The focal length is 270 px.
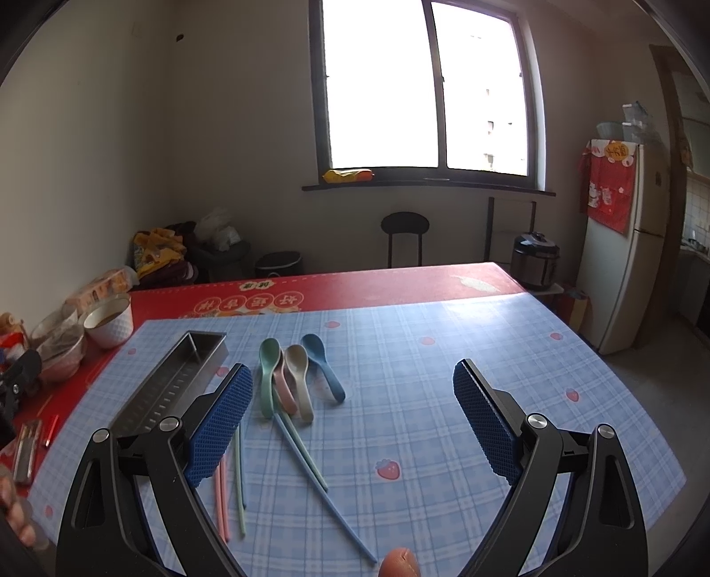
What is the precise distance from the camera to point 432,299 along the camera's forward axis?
58.6cm

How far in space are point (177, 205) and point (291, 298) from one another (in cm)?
117.5

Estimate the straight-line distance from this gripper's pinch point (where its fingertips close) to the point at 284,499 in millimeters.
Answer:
211

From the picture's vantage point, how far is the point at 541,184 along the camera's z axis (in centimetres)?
136.0

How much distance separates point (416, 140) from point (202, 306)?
1.376m

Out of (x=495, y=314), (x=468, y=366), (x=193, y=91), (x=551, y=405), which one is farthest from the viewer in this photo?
(x=193, y=91)

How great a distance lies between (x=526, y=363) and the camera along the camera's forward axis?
0.369m

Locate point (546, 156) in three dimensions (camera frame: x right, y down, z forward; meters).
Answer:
(1.243, -0.881, 1.240)

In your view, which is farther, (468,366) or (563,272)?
(563,272)

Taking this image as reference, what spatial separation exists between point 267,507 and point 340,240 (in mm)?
1324

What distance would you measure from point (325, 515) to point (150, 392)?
12.67 inches

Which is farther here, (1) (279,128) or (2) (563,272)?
(2) (563,272)

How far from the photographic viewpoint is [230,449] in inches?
10.84

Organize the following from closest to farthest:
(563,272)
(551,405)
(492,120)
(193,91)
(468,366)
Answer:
(468,366)
(551,405)
(193,91)
(492,120)
(563,272)

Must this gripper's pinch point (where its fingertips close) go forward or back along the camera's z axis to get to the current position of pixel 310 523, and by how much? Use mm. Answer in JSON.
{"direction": "forward", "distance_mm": 67}

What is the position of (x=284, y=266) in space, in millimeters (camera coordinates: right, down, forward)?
(-303, -130, 1246)

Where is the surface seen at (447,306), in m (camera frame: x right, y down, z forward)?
(0.206, 0.024, 0.555)

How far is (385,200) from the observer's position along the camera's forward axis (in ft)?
4.459

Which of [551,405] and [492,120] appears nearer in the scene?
[551,405]

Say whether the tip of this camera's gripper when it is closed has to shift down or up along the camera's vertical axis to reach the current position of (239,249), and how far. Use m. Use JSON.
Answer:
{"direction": "up", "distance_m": 0.255}

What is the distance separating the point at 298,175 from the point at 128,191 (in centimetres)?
85.8

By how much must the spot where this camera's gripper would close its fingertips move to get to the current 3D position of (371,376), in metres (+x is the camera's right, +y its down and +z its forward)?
(0.030, 0.083, 0.264)

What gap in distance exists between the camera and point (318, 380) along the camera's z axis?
0.391 metres

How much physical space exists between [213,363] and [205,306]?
0.908 feet

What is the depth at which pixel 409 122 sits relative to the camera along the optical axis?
1298 mm

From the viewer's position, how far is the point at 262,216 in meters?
1.355

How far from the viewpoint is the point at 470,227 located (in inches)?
56.53
